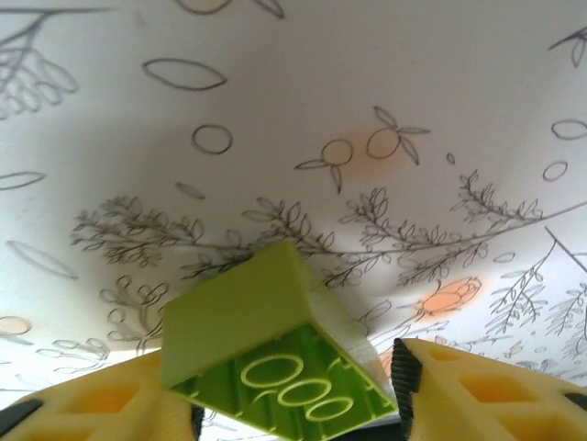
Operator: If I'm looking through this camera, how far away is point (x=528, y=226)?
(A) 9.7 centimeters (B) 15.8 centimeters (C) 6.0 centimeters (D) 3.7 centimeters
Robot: (A) 9.7 centimeters
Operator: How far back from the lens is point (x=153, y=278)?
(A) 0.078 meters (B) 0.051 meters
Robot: (A) 0.078 meters
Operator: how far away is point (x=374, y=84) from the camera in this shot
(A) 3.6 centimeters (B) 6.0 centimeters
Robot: (B) 6.0 centimeters
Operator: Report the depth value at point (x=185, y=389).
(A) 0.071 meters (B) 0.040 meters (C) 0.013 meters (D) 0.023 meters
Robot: (A) 0.071 meters
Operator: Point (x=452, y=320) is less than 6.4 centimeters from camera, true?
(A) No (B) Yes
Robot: (A) No
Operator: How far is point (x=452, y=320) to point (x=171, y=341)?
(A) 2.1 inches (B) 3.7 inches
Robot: (B) 3.7 inches
